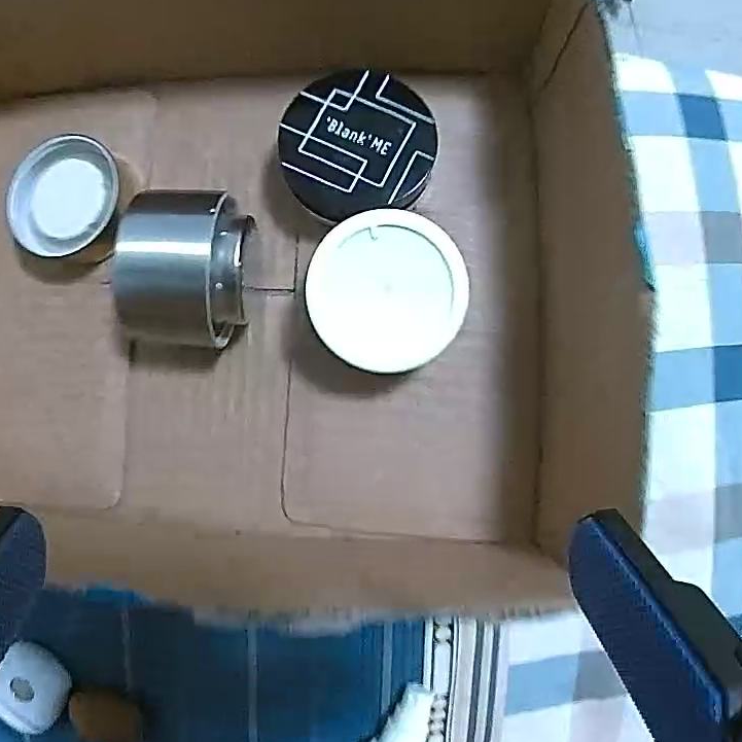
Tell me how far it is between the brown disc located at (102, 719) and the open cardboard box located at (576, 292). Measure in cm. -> roughly 29.5 cm
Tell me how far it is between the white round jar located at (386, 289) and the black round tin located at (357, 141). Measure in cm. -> roughly 7.2 cm
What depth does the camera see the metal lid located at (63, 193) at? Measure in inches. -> roughly 11.5 in
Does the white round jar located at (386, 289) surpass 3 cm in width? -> yes
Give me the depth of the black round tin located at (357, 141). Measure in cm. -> roughly 27.3 cm
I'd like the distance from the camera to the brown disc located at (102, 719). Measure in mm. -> roughly 265 mm
